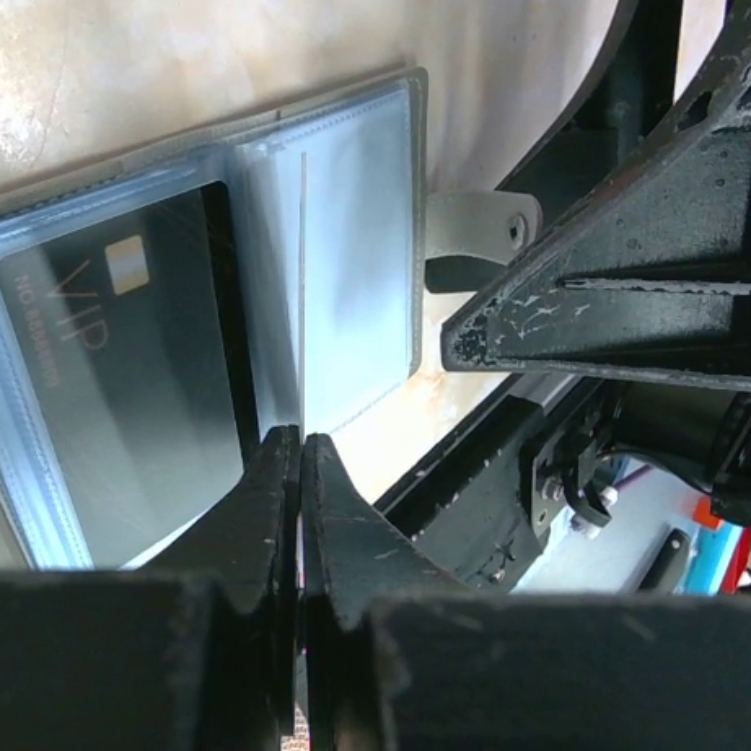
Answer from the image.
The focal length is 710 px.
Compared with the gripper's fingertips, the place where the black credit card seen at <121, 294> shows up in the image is higher.
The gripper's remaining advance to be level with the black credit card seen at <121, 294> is 1.3in.
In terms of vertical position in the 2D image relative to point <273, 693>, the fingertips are further up.
